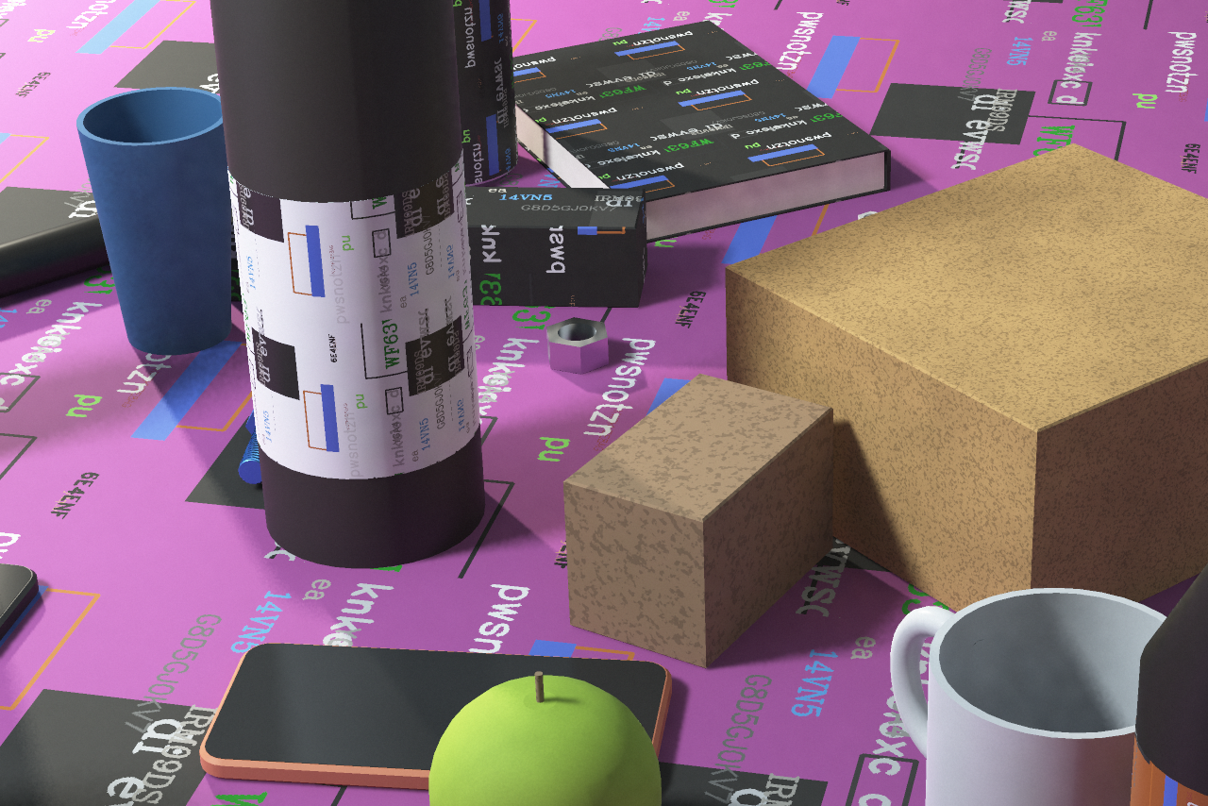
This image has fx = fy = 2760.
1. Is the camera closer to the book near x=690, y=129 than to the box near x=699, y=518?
No
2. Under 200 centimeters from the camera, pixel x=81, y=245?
Yes
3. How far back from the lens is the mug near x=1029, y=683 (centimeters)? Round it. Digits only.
89
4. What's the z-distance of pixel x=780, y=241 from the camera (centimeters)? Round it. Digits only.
132
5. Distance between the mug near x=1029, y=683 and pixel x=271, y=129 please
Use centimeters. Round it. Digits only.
33
